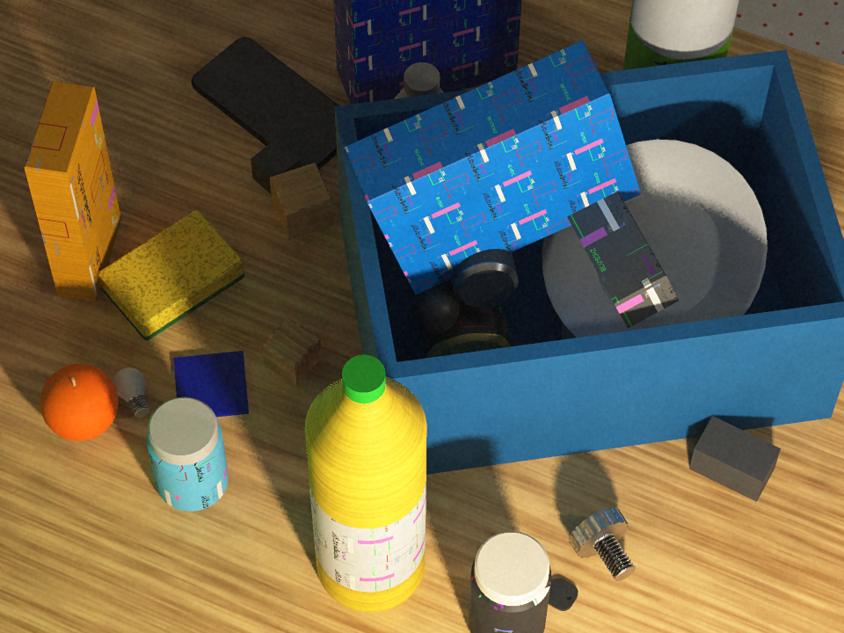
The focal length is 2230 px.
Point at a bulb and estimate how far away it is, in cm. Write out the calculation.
Pixel: (132, 389)
Edge pixels: (124, 368), (141, 416)
Size in the image = √((141 - 124)² + (416 - 368)²) = 51 px
Actual size ≈ 4.3 cm
Depth = focal length · actual size / size in the image = 2230 · 4.3 / 51 = 188.0 cm
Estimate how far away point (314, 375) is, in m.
1.90
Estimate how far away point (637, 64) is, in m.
1.91
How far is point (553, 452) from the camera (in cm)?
184.9
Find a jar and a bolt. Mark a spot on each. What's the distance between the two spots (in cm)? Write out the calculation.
Jar: pixel (187, 454), depth ≈ 174.8 cm
Bolt: pixel (604, 542), depth ≈ 178.2 cm
Offset across the image ≈ 33.7 cm
Depth offset = 178.2 - 174.8 = 3.4 cm
Distance = √(offset across the image² + depth offset²) = √(33.7² + 3.4²) = 33.9 cm
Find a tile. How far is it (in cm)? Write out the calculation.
Pixel: (214, 381)
Edge pixels: (175, 388), (245, 382)
Size in the image = √((245 - 175)² + (388 - 382)²) = 70 px
Actual size ≈ 5.9 cm
Depth = focal length · actual size / size in the image = 2230 · 5.9 / 70 = 188.0 cm
